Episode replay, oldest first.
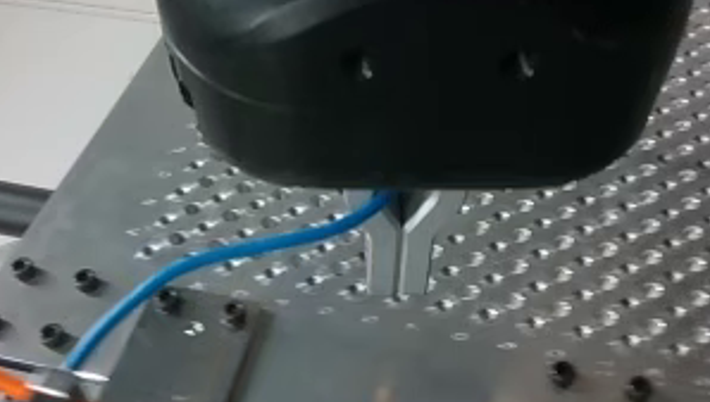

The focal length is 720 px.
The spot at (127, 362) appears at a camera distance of 296 mm.
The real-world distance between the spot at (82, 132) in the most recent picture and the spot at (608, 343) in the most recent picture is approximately 1329 mm.
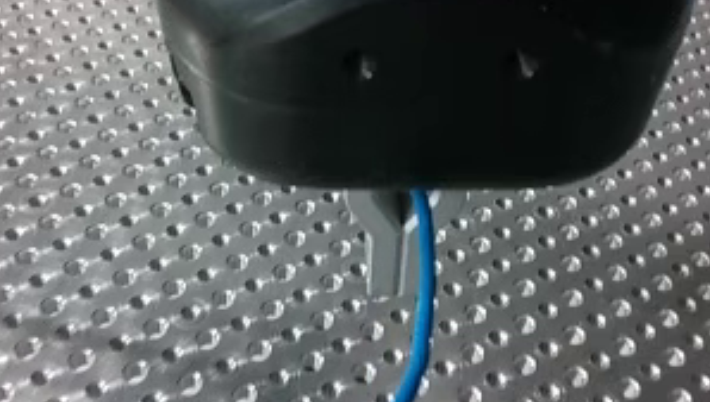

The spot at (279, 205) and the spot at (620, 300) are 154 mm apart.
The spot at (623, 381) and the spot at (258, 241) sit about 158 mm from each other.
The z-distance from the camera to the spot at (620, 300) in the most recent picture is 313 mm.
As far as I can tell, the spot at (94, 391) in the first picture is 290 mm from the camera.
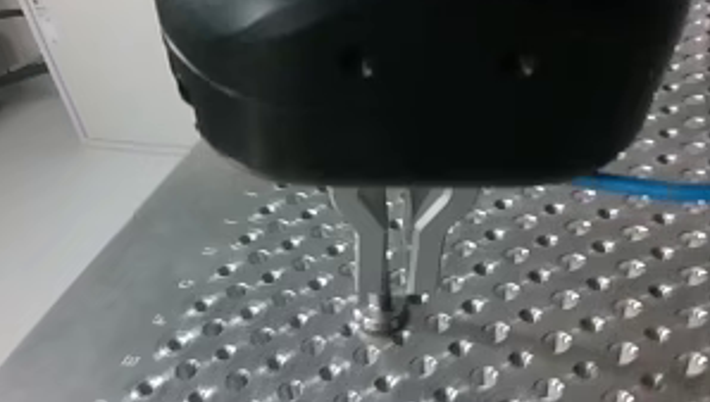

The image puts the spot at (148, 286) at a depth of 292 mm.
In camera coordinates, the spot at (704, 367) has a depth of 228 mm.
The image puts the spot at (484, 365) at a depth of 239 mm.
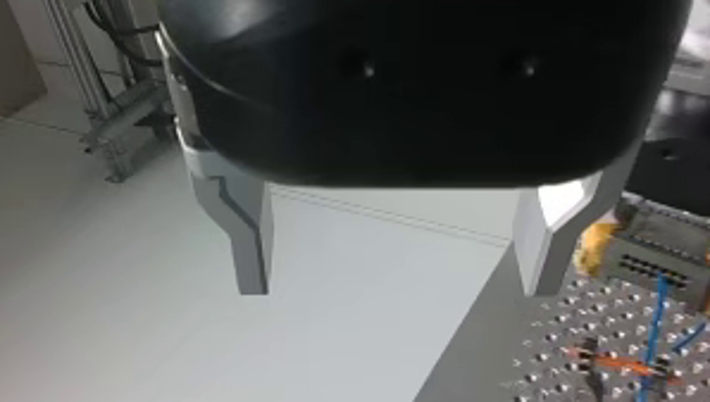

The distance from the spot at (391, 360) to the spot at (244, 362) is 307 mm.
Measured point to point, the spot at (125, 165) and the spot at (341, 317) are 949 mm apart.
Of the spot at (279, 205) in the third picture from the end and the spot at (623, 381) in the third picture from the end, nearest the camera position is the spot at (623, 381) in the third picture from the end.
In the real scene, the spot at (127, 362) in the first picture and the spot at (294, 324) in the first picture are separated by 71 mm, point to point.
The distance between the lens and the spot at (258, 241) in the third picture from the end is 311 mm.
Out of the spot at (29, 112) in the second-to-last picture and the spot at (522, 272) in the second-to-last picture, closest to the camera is the spot at (522, 272) in the second-to-last picture.
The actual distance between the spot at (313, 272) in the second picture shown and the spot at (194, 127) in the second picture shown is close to 109 mm.
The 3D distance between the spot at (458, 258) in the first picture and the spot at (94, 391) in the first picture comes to 171 mm.
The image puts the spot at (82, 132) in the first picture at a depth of 1450 mm.
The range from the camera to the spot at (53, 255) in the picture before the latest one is 1481 mm.
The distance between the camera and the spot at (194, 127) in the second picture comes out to 361 mm.
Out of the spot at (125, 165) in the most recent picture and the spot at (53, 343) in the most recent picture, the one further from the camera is the spot at (125, 165) in the most recent picture.
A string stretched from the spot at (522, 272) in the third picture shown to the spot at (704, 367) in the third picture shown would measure 68 mm.
